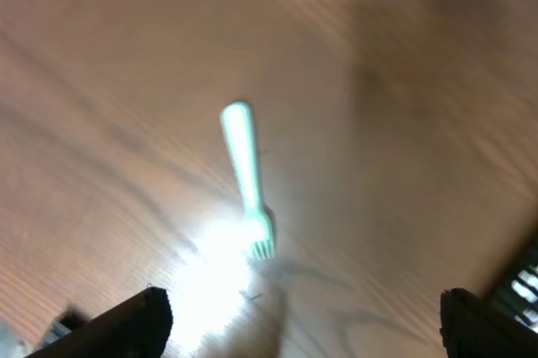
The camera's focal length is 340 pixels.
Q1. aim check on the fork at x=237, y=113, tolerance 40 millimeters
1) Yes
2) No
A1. 2)

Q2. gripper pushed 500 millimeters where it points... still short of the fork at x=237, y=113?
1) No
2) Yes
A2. 1)

